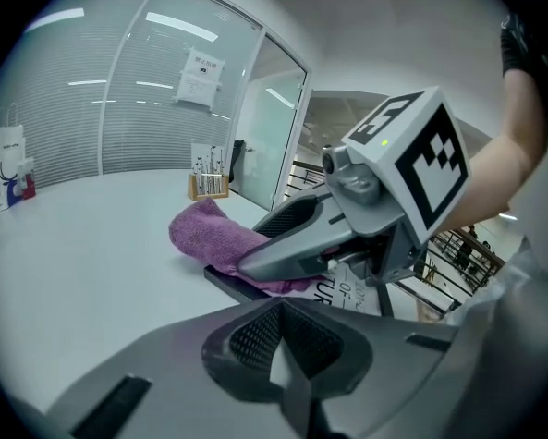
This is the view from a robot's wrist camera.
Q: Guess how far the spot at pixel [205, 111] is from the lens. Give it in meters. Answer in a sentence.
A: The range from the camera to the spot at pixel [205, 111] is 1.01m.
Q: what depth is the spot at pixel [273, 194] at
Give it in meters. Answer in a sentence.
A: By my estimate, the spot at pixel [273, 194] is 2.28m from the camera.
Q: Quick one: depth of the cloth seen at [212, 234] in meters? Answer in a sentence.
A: The cloth seen at [212, 234] has a depth from the camera of 0.13m.
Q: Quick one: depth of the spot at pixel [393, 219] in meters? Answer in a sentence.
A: The distance between the lens and the spot at pixel [393, 219] is 0.07m.
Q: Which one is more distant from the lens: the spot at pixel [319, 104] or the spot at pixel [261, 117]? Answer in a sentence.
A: Between the spot at pixel [319, 104] and the spot at pixel [261, 117], the object deeper in the scene is the spot at pixel [319, 104].
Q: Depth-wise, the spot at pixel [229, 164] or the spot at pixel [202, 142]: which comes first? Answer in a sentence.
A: Of the spot at pixel [202, 142] and the spot at pixel [229, 164], the one nearer the lens is the spot at pixel [202, 142].
